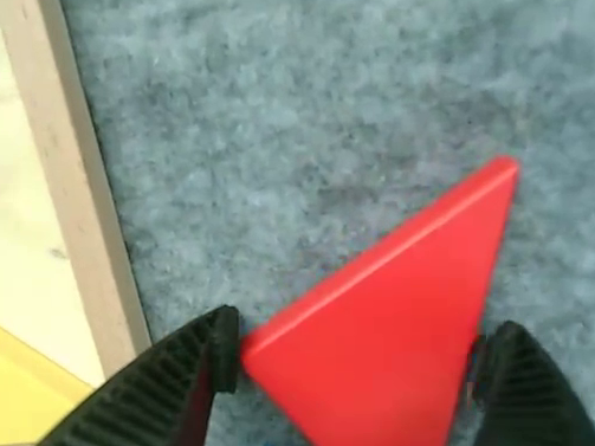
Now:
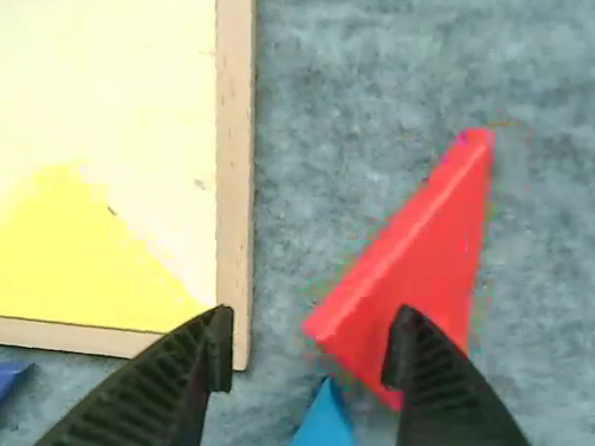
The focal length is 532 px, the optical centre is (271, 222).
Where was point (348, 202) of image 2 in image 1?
[237, 238]
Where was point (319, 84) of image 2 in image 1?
[168, 99]
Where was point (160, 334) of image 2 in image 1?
hidden
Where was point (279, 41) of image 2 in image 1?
[108, 58]
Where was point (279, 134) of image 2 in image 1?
[137, 171]
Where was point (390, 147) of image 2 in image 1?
[271, 157]
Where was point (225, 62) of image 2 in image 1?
[33, 100]
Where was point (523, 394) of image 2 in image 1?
hidden
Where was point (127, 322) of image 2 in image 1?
[14, 437]
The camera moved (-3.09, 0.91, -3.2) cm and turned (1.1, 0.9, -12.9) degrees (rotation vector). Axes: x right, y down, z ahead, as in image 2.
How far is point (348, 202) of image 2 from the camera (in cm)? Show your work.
Match in image 1: (237, 238)
Lens distortion: small
Corrected for the turn = (237, 238) rotated by (-1.1, -0.9, 12.9) degrees = (225, 239)
Parallax in x = 225 - 348 = -123 px
Pixels from centre = 225 - 271 = -46 px
Depth = (focal length × move right - pixels from centre × move ahead) / parallax = (532 × (-3.09) - (-46) × (-3.2)) / (-123) = (-1643.88 - 147.2) / (-123) = -1791.08 / (-123) = 14.6 cm
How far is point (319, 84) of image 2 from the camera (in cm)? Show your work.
Match in image 1: (168, 99)
Lens distortion: small
Corrected for the turn = (168, 99) rotated by (-1.1, -0.9, 12.9) degrees = (189, 89)
Parallax in x = 189 - 319 = -130 px
Pixels from centre = 189 - 271 = -82 px
Depth = (focal length × move right - pixels from centre × move ahead) / parallax = (532 × (-3.09) - (-82) × (-3.2)) / (-130) = (-1643.88 - 262.4) / (-130) = -1906.28 / (-130) = 14.7 cm
